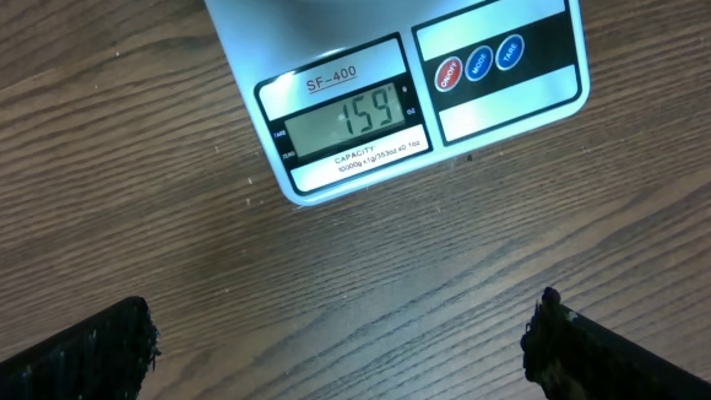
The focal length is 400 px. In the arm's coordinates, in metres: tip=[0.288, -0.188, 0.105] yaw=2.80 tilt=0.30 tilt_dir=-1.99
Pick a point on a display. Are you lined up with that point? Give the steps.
Display: at (364, 113)
Where the gripper would land: (342, 210)
Gap right in the picture ≈ 0.010 m
Gap up in the picture ≈ 0.049 m
Picture right, in the arm's axes = (cos(yaw), sin(yaw)) = (cos(2.80), sin(2.80)) = (-0.942, 0.335)
Picture up, in the arm's axes = (-sin(yaw), cos(yaw)) = (-0.335, -0.942)
Move = gap right · picture right + gap up · picture up = 0.010 · (-0.942, 0.335) + 0.049 · (-0.335, -0.942) = (-0.026, -0.043) m
Target = tip + move = (0.288, -0.188) + (-0.026, -0.043) = (0.262, -0.231) m
Length of the move = √((-0.026)² + (-0.043)²) = 0.050 m
Lined up (within 0.02 m)? 0.050 ≥ 0.02, so no
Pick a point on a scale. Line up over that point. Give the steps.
Scale: at (394, 75)
Where the gripper would land: (342, 210)
Gap right in the picture ≈ 0.023 m
Gap up in the picture ≈ 0.067 m
Picture right, in the arm's axes = (cos(yaw), sin(yaw)) = (cos(2.80), sin(2.80)) = (-0.942, 0.335)
Picture up, in the arm's axes = (-sin(yaw), cos(yaw)) = (-0.335, -0.942)
Move = gap right · picture right + gap up · picture up = 0.023 · (-0.942, 0.335) + 0.067 · (-0.335, -0.942) = (-0.044, -0.055) m
Target = tip + move = (0.288, -0.188) + (-0.044, -0.055) = (0.244, -0.243) m
Length of the move = √((-0.044)² + (-0.055)²) = 0.070 m
Lined up already (within 0.02 m)? 0.070 ≥ 0.02, so no
